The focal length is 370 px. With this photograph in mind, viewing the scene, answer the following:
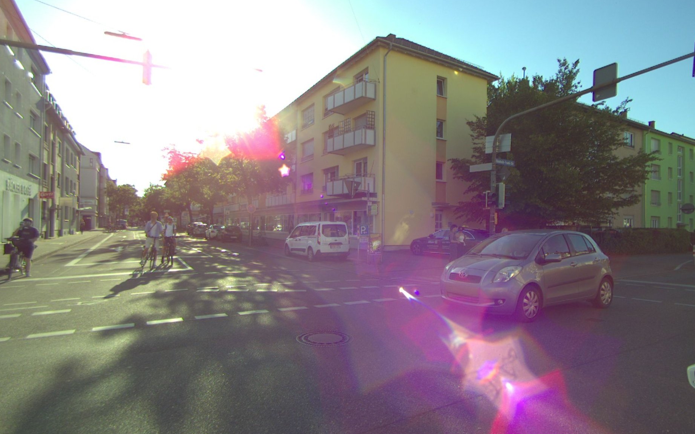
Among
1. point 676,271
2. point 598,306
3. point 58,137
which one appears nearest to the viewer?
point 598,306

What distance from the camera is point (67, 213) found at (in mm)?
40576

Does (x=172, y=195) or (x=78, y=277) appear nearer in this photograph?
(x=78, y=277)

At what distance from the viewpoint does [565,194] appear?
18309 mm

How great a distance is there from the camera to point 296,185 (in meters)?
33.1

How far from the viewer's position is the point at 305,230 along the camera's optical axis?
57.2ft

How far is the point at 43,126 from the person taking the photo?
96.6 ft

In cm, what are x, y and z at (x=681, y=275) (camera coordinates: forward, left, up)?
(1239, -1114, -188)

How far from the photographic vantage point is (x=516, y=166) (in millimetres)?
20027

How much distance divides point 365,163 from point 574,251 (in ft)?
55.7

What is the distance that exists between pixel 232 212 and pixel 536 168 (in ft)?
140

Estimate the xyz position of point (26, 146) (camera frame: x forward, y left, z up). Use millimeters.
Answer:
(24073, 20845, 4374)

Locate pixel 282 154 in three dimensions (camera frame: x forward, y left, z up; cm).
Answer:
(2624, 462, 428)

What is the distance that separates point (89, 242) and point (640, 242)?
35.0 m

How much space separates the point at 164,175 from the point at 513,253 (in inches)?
2186

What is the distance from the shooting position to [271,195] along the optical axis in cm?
3846

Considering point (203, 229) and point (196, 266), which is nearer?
point (196, 266)

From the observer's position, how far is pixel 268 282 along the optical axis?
9287 millimetres

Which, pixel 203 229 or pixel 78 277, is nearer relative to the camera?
pixel 78 277

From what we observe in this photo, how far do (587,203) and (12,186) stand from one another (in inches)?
1213

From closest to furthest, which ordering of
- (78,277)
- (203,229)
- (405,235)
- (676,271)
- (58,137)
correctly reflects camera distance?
(78,277) < (676,271) < (405,235) < (58,137) < (203,229)

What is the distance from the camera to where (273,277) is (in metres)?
9.97

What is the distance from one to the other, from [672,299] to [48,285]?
542 inches
